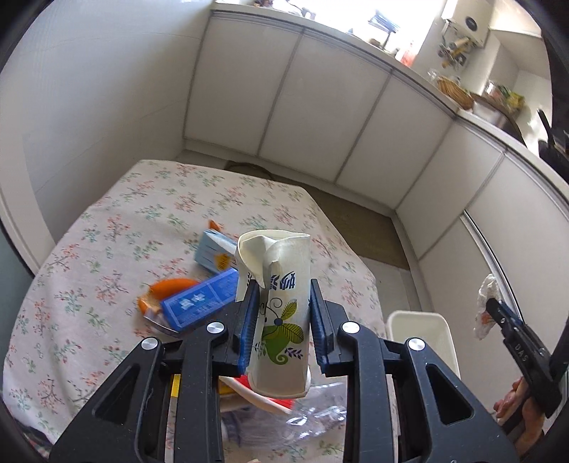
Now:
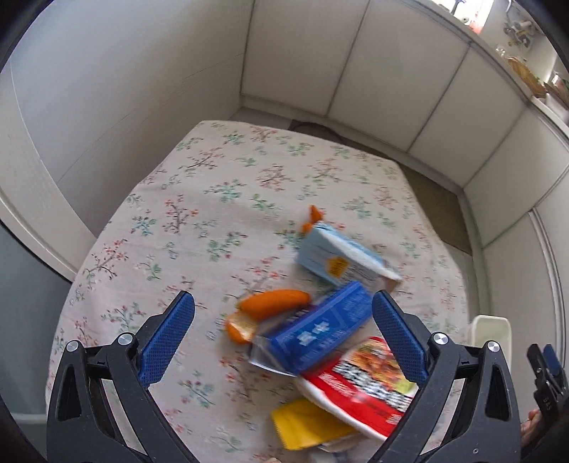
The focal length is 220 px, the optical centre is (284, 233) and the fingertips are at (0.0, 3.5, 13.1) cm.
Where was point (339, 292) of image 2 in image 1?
[217, 275]
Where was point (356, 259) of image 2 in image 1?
[235, 254]
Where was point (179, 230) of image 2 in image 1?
[115, 239]
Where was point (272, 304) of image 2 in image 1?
[171, 287]
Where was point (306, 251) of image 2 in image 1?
[200, 251]
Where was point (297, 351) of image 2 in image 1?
[179, 313]
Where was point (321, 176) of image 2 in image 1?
[226, 201]
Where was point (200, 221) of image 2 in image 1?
[130, 233]
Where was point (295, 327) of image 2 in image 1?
[178, 296]
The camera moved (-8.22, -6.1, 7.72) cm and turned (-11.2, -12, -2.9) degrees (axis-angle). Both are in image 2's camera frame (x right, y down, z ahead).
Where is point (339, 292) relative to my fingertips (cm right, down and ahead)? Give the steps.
In image 1: (217, 275)
Lens distortion: too large to triangulate
Estimated depth ≈ 20.2 cm
Right of the camera ≈ 5.3 cm
Down from the camera ≈ 5.8 cm
Offset = (right, down, depth) − fingertips = (5.3, 5.8, 20.2) − (0.0, 3.5, 13.1) = (5.3, 2.3, 7.1) cm
Between the fingers? no
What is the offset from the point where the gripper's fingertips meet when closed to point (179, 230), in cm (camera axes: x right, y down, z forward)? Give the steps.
In image 1: (115, 239)
Lens distortion: significant, but it mostly cancels in the depth
Without the rotation = (115, 239) rotated by (11.2, 12, 2.9) degrees = (178, 191)
Shift in y = 191 − 230 = -39 px
Pixels from centre = 191 − 233 = -42 px
Depth = (focal length × move down − pixels from centre × move ahead) / shift = (220 × (-6.1) − (-42) × 7.72) / (-39) = (-1342 − (-324.24)) / (-39) = -1017.76 / (-39) = 26.1 cm
Right of the camera ≈ -13.5 cm
Down from the camera ≈ -0.3 cm
Offset = (right, down, depth) − fingertips = (-13.5, -0.3, 26.1) − (0.0, 3.5, 13.1) = (-13.5, -3.8, 13.0) cm
Between the fingers? no
